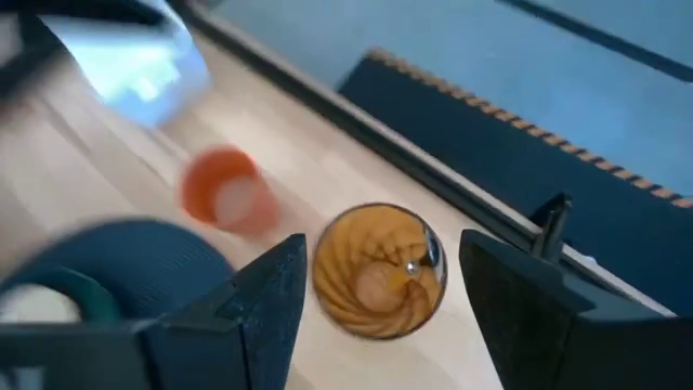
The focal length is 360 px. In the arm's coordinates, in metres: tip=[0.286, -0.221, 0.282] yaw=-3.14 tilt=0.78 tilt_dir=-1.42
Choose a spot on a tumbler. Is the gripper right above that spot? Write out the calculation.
Tumbler: at (378, 270)
Going straight down, the gripper lands at: (396, 322)
Error right in the image ≈ -0.016 m
Error up in the image ≈ 0.054 m
Image right, in the arm's axes = (cos(yaw), sin(yaw)) = (cos(-3.14), sin(-3.14)) = (-1.000, -0.002)
Image up, in the arm's axes = (-sin(yaw), cos(yaw)) = (0.002, -1.000)
Move = error right · image right + error up · image up = -0.016 · (-1.000, -0.002) + 0.054 · (0.002, -1.000) = (0.016, -0.054) m
New position = tip + move = (0.286, -0.221) + (0.016, -0.054) = (0.302, -0.275) m
Distance to move = √(0.016² + (-0.054)²) = 0.056 m
Lined up (within 0.02 m)? 0.056 ≥ 0.02, so no
